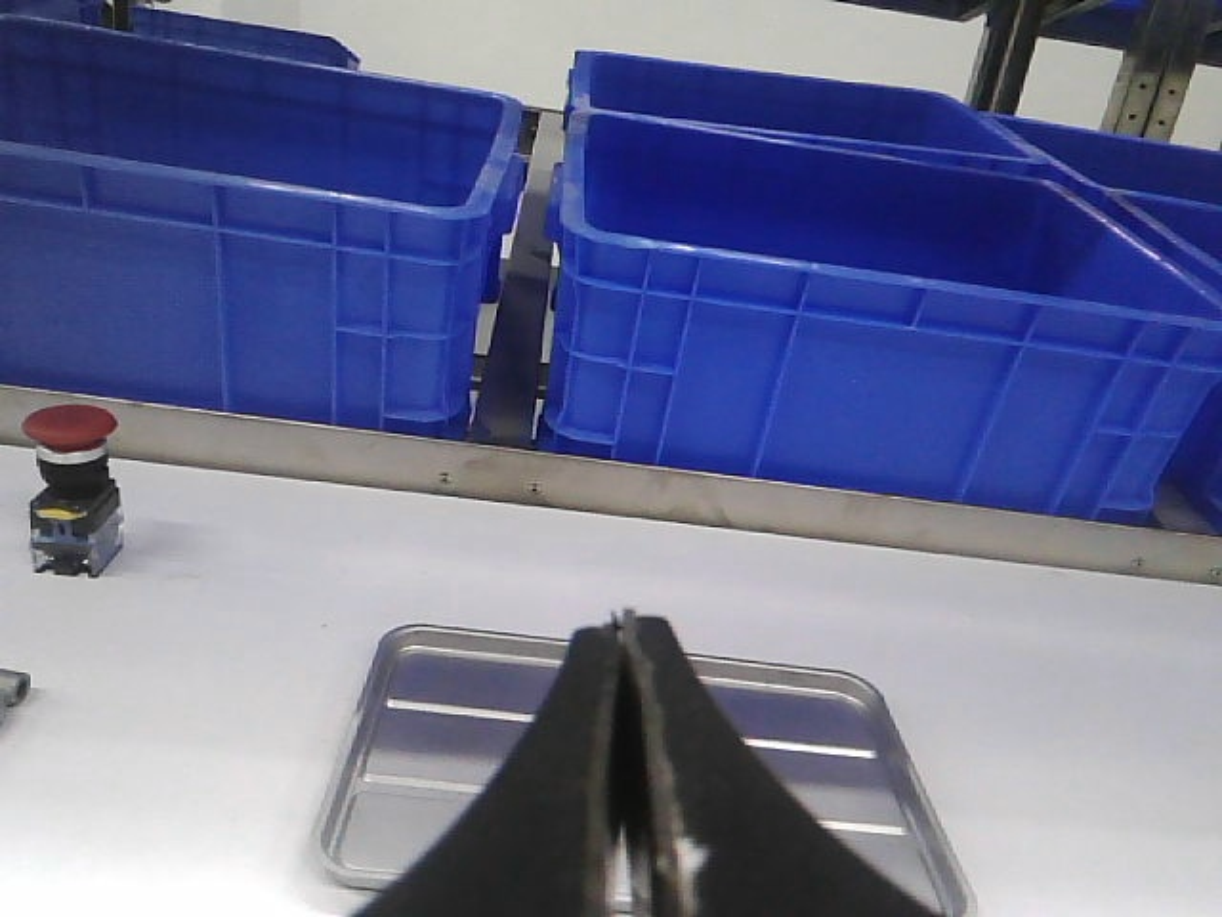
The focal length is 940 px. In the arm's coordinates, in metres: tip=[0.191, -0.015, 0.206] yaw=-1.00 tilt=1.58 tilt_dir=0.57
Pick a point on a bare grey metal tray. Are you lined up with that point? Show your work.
Bare grey metal tray: at (451, 698)
Spot straight below the gripper: below the image
Gap right in the image ≈ -0.051 m
Gap up in the image ≈ 0.249 m
Image right, in the arm's axes = (cos(yaw), sin(yaw)) = (cos(-1.00), sin(-1.00)) = (0.540, -0.841)
Image up, in the arm's axes = (-sin(yaw), cos(yaw)) = (0.841, 0.540)
Move = gap right × image right + gap up × image up = -0.051 × (0.540, -0.841) + 0.249 × (0.841, 0.540) = (0.182, 0.177) m
Target = tip + move = (0.191, -0.015) + (0.182, 0.177) = (0.373, 0.162) m
Length of the move = √(0.182² + 0.177²) = 0.254 m
Lined up (within 0.02 m)? 0.254 ≥ 0.02, so no
